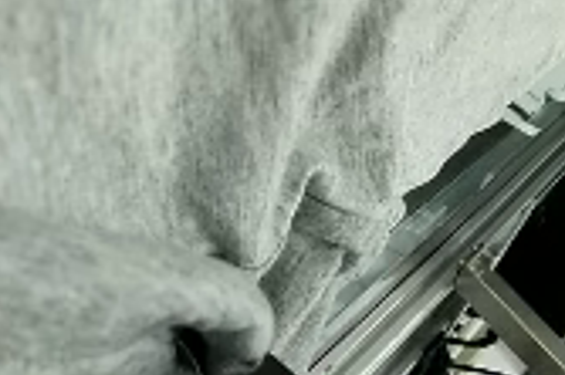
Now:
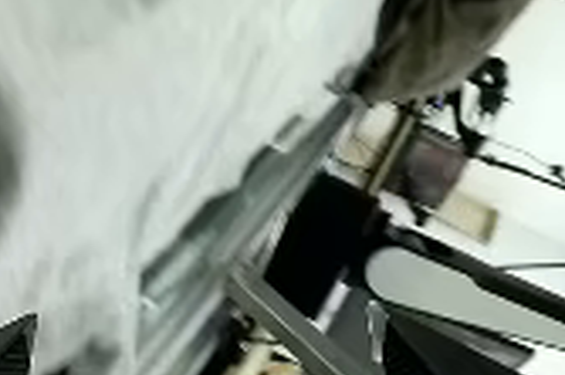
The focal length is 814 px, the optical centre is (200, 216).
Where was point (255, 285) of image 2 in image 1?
[496, 283]
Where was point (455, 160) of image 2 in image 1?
out of view
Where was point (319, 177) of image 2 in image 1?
out of view
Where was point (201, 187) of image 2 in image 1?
[479, 101]
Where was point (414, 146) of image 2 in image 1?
out of view
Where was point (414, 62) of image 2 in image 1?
out of view
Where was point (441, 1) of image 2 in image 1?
out of view
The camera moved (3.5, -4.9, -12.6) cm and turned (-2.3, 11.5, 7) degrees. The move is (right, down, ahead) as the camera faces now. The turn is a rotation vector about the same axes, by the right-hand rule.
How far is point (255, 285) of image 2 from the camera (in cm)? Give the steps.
Match in image 1: (496, 283)
Lens distortion: small
Corrected for the turn = (496, 283) rotated by (2.3, -11.5, -7) degrees = (325, 223)
Shift in x = 325 - 255 = 70 px
Pixels from centre = 325 - 200 = 125 px
Depth = (focal length × move right - pixels from centre × move ahead) / shift = (814 × 3.5 - 125 × (-12.6)) / 70 = (2849 - (-1575)) / 70 = 4424 / 70 = 63.2 cm
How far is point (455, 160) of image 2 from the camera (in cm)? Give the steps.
Match in image 1: out of view, so can't triangulate
Depth by eye ≈ 332.0 cm
